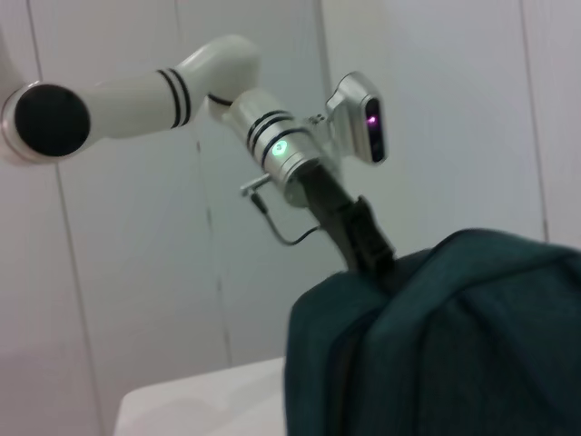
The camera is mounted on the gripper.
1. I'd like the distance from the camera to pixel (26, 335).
1.47 meters
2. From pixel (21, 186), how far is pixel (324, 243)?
0.81 meters
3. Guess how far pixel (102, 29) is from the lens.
1.37 meters
